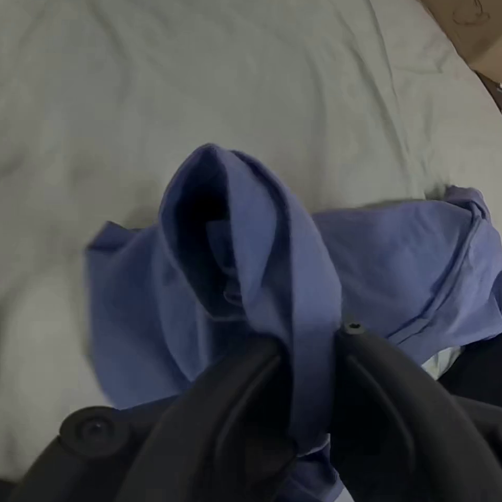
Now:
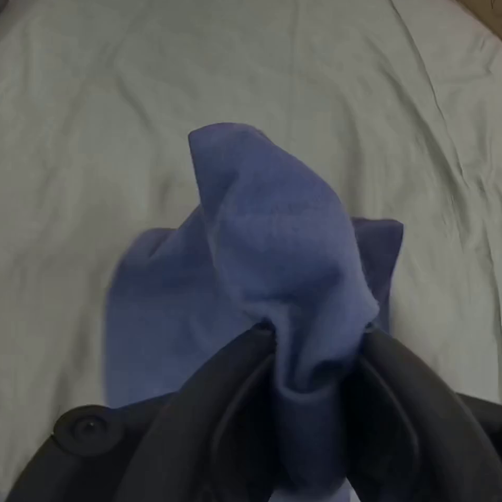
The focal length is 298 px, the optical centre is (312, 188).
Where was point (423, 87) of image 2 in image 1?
[382, 70]
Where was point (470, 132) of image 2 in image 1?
[418, 119]
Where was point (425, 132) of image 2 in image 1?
[381, 110]
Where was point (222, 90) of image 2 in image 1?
[199, 29]
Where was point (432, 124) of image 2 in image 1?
[388, 104]
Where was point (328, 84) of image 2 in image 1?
[299, 46]
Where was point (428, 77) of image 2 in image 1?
[388, 62]
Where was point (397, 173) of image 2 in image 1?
[355, 140]
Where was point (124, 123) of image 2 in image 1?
[92, 42]
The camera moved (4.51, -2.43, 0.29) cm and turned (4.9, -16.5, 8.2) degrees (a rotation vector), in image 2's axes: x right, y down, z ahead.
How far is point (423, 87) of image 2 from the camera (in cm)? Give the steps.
Match in image 1: (382, 70)
Lens distortion: too large to triangulate
Depth by eye: about 41.0 cm
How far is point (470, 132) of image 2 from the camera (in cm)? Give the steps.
Match in image 1: (418, 119)
Lens distortion: too large to triangulate
Depth by eye: about 37.7 cm
